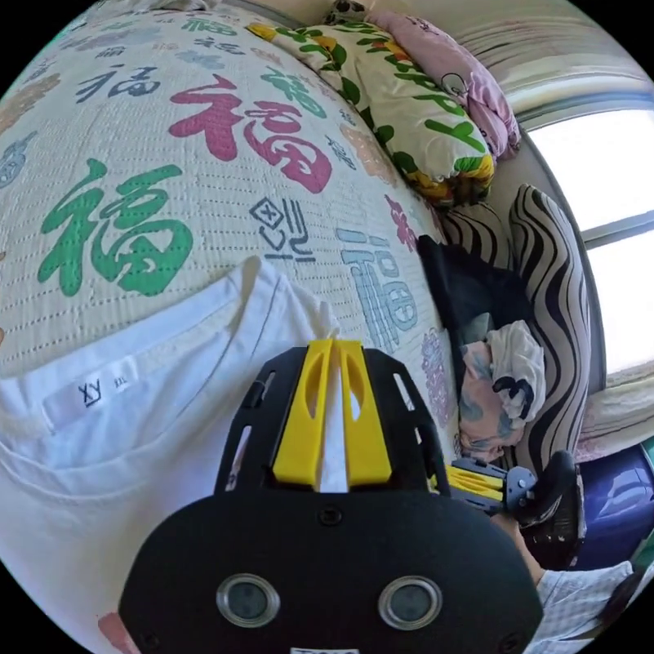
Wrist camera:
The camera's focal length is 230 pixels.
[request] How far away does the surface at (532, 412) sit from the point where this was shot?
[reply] The camera is 426 millimeters from the surface at (532, 412).
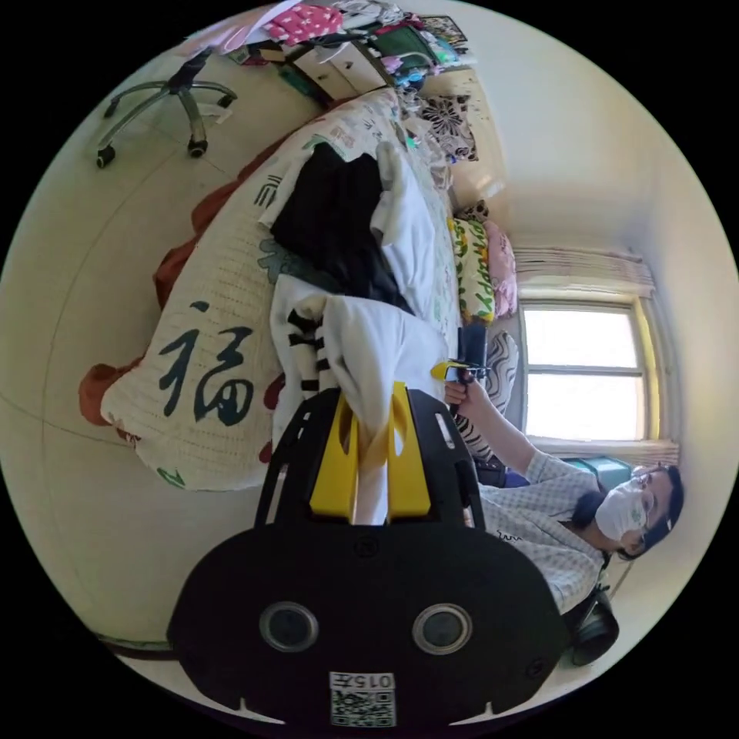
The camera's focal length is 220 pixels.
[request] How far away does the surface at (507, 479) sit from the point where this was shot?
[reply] The camera is 1396 millimeters from the surface at (507, 479).
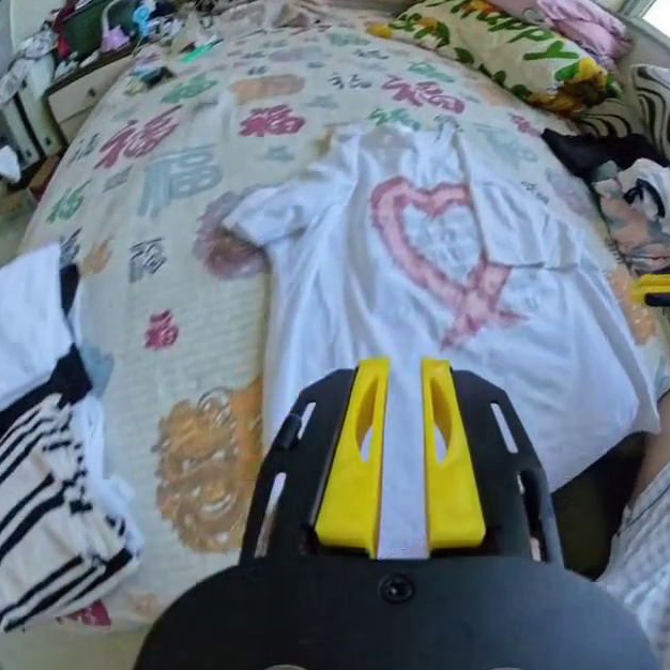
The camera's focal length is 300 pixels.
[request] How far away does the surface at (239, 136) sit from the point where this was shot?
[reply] The camera is 636 millimeters from the surface at (239, 136).
